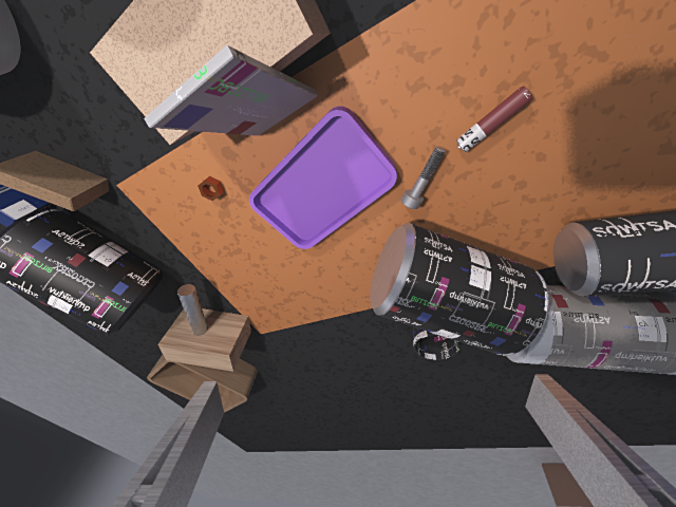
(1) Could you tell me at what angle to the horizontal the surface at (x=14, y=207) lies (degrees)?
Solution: 90 deg
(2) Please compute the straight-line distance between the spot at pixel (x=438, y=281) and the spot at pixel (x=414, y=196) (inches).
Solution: 2.6 in
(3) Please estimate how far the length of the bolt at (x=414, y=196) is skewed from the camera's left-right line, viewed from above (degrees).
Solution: 71 deg
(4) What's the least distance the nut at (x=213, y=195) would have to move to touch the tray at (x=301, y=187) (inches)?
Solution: 1.0 in
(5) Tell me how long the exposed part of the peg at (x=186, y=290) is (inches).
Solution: 2.5 in
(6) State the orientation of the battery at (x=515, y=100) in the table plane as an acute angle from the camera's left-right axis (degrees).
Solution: 47 deg
